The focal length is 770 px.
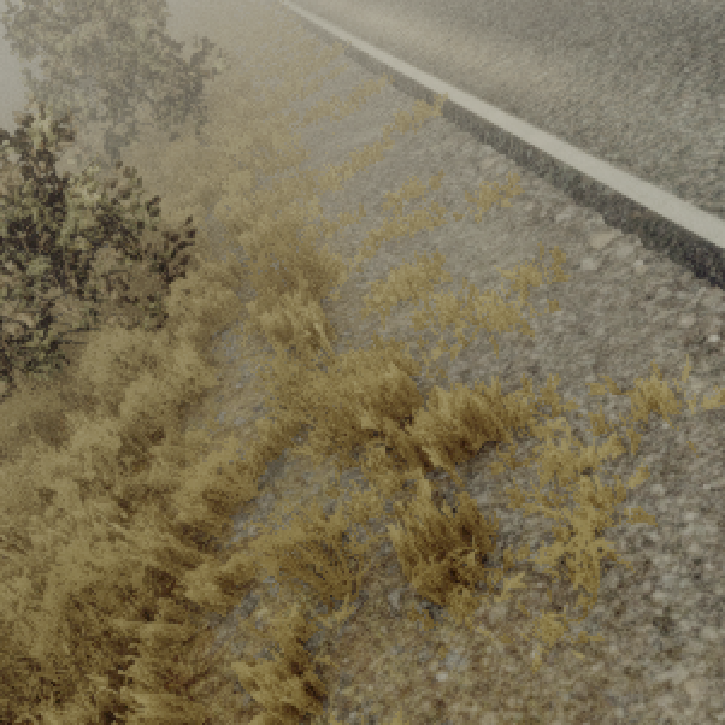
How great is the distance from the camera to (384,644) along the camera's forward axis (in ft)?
11.8

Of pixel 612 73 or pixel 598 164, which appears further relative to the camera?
pixel 612 73

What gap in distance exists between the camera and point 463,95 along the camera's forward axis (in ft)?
30.1

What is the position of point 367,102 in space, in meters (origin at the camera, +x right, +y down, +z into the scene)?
(0.09, -3.74, 11.50)

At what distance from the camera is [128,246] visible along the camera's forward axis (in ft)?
24.3

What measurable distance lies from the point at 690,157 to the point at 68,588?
16.6 feet

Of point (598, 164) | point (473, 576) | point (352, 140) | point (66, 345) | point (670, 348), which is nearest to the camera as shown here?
point (473, 576)

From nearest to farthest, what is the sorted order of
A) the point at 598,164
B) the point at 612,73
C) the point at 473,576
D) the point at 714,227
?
the point at 473,576 < the point at 714,227 < the point at 598,164 < the point at 612,73

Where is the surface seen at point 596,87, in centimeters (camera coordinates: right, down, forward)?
(221, -255, 737)

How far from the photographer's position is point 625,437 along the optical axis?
13.0 feet

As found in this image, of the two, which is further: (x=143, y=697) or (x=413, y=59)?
(x=413, y=59)

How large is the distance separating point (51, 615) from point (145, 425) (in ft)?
8.74

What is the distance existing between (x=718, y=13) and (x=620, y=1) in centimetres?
187

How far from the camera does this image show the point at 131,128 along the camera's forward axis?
14.7m

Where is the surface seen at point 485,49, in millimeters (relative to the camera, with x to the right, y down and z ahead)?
(1586, -3953, 10085)

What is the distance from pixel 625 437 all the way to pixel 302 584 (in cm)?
191

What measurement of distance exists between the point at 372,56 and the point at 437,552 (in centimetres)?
1105

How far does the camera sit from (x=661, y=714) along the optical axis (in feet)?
9.08

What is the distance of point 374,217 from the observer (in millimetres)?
7892

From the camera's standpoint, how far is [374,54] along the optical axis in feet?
42.8

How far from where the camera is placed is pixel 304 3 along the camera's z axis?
71.5 feet

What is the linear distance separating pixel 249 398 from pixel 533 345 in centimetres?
236

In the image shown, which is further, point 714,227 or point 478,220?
point 478,220
